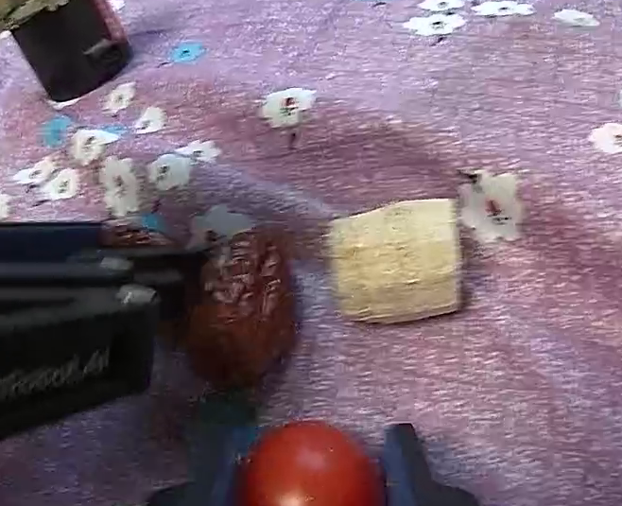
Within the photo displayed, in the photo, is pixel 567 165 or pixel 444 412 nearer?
pixel 444 412

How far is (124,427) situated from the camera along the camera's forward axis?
15.0cm

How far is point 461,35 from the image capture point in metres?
0.24

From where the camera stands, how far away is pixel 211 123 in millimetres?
224

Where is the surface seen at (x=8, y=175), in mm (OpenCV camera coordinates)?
(-142, -38, 248)

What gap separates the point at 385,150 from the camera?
6.91 inches

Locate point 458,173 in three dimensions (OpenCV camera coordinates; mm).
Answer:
(41, -22, 158)

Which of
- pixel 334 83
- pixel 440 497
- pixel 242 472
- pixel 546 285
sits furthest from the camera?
pixel 334 83

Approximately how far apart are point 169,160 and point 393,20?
0.429 feet

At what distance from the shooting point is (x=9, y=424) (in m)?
0.08

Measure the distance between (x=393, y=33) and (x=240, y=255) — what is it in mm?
150

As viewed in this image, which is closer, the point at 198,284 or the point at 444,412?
the point at 444,412

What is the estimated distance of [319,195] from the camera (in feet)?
0.60

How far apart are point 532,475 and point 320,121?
12.6 centimetres

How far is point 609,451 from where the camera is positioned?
0.368 ft

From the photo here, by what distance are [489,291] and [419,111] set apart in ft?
0.28

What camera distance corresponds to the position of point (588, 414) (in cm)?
11.9

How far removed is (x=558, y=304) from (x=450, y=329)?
2.9 centimetres

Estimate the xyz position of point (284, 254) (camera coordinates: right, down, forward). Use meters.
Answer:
(-0.007, 0.001, 0.156)

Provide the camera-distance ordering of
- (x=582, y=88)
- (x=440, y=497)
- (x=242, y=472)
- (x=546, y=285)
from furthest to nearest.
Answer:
(x=582, y=88) → (x=546, y=285) → (x=242, y=472) → (x=440, y=497)

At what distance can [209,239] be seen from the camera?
184mm

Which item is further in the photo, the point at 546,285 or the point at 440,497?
the point at 546,285

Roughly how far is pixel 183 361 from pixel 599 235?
0.379 feet
